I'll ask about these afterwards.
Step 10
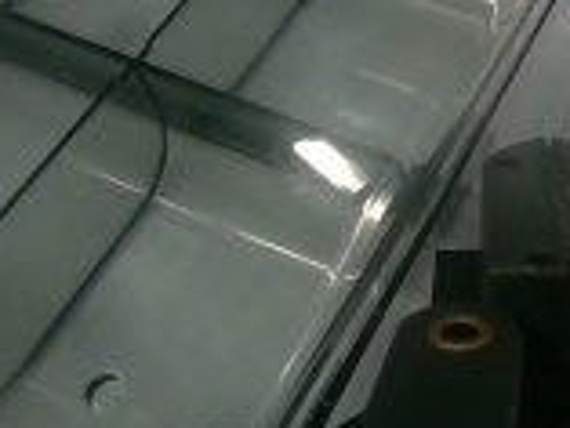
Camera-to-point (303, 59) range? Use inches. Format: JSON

{"value_in": 6.4}

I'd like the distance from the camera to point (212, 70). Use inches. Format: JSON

{"value_in": 6.6}

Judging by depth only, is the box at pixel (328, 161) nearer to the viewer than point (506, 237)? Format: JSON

{"value": false}

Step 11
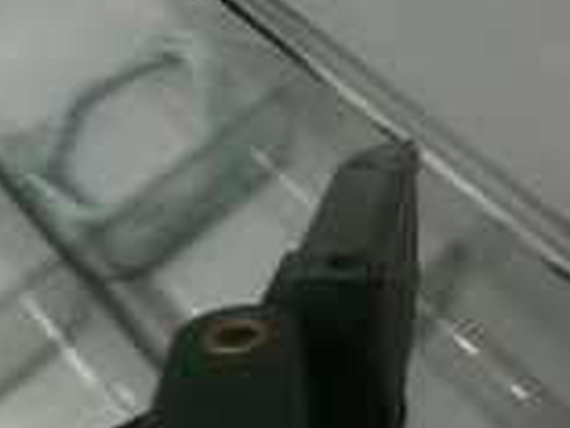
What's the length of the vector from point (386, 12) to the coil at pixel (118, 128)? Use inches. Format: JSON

{"value_in": 3.2}

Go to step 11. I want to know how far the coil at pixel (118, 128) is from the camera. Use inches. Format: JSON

{"value_in": 8.9}

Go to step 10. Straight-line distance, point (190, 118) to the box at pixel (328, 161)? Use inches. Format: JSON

{"value_in": 1.2}

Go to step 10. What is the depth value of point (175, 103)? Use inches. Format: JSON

{"value_in": 6.4}

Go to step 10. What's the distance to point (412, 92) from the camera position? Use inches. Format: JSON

{"value_in": 5.9}

